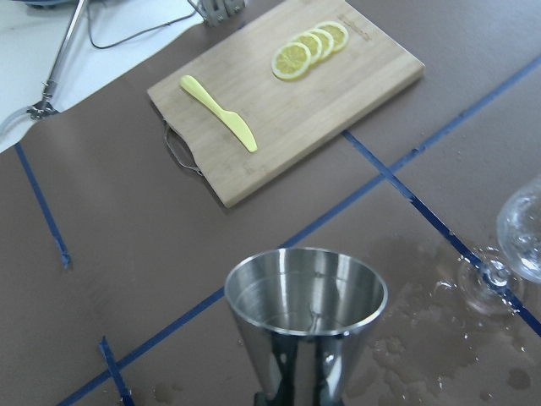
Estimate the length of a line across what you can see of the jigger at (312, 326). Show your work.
Physical span ≈ 6.2 cm
Edge pixels: (237, 326), (371, 326)
Apparent span = 371 − 237 = 134 px
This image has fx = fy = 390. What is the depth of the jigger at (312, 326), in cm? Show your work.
Depth = focal length × physical span / apparent span = 390 × 6.2 / 134 = 18.0 cm
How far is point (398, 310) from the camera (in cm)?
42.2
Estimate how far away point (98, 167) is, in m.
0.557
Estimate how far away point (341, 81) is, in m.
0.526
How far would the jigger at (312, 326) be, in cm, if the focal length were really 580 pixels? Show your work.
Depth = focal length × physical span / apparent span = 580 × 6.2 / 134 = 26.8 cm
